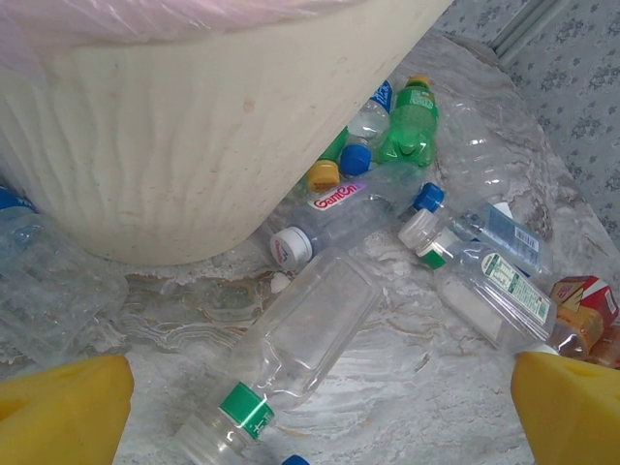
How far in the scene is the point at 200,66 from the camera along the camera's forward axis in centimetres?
11.5

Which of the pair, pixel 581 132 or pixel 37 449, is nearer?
pixel 37 449

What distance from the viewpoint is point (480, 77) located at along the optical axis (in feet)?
2.187

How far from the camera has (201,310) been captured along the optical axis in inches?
11.05

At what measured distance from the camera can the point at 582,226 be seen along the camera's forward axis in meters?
0.584

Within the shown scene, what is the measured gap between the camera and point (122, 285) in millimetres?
265

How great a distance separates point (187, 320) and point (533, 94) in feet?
2.664

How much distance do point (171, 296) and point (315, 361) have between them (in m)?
0.116

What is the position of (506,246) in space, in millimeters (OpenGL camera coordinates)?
(195, -14, -385)

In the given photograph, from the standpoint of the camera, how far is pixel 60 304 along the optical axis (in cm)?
24.4

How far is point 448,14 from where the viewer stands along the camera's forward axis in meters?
0.697

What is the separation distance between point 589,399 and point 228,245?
25.5 centimetres

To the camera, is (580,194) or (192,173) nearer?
(192,173)

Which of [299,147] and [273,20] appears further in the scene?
[299,147]

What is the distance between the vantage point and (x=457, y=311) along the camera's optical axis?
1.265ft

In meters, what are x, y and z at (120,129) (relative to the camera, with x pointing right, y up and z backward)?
(-0.073, 0.039, -0.141)

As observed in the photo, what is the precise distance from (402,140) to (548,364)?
0.349 m
